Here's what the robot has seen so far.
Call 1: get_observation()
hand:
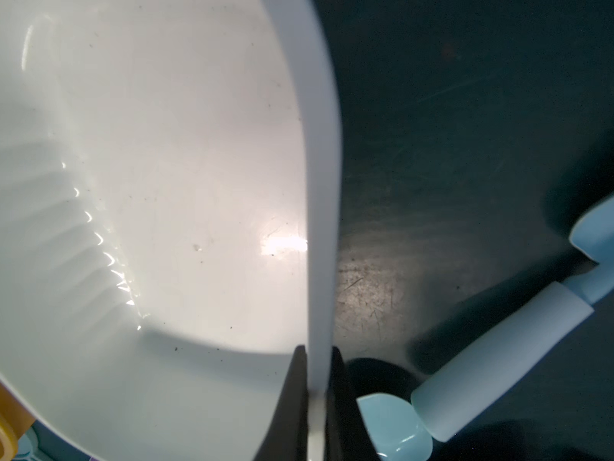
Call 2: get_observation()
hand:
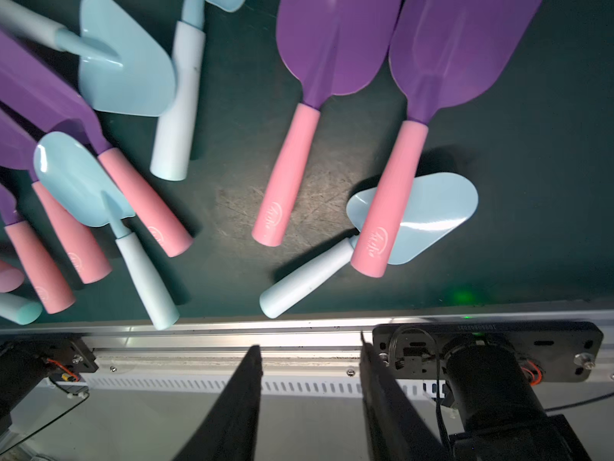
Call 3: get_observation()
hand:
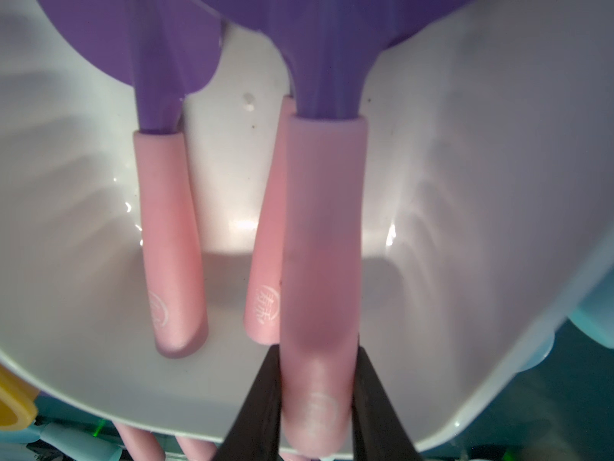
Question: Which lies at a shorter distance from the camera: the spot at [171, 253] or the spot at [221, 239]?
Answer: the spot at [171, 253]

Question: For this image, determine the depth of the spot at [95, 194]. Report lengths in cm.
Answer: roughly 11.2cm

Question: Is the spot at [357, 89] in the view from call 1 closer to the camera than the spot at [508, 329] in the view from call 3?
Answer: no

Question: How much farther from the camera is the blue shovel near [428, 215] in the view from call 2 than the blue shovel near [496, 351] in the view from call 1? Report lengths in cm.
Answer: 6.0cm

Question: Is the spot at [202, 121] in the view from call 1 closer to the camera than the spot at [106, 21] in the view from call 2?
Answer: yes

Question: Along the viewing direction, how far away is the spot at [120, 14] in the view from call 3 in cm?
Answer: roughly 8.0cm

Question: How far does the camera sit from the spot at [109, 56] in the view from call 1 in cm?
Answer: roughly 10.8cm

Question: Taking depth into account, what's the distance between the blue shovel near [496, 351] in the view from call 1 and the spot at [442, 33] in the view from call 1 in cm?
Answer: roughly 14.4cm

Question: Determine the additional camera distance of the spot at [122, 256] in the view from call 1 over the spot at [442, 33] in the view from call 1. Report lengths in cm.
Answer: roughly 5.9cm

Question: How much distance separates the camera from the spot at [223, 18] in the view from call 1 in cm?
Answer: roughly 9.5cm

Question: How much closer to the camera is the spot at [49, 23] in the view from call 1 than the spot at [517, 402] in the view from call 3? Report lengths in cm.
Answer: 9.4cm

